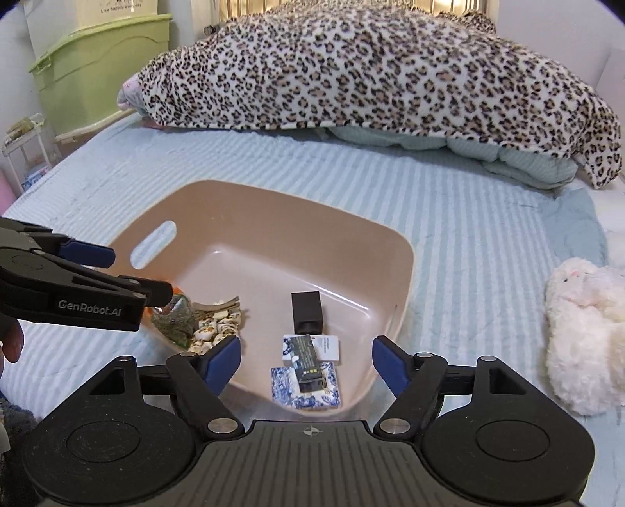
Operator: How far does the camera sit from the surface at (525, 186)?
A: 0.561 metres
B: 1.153 metres
C: 0.273 metres
Robot: A
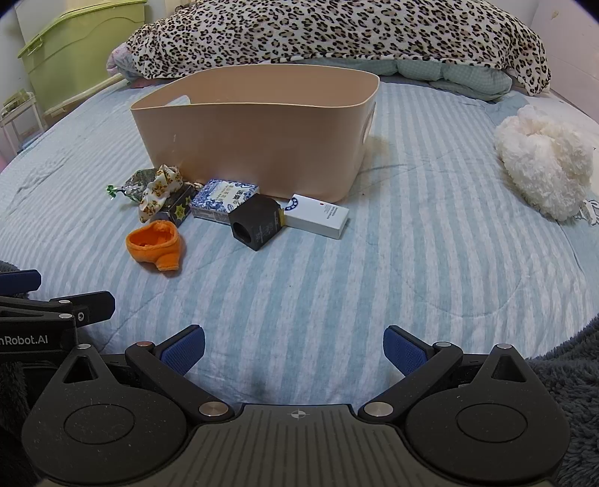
Operator: How far does the camera sit from the surface at (130, 161)?
A: 0.209 metres
B: 0.390 metres
Robot: B
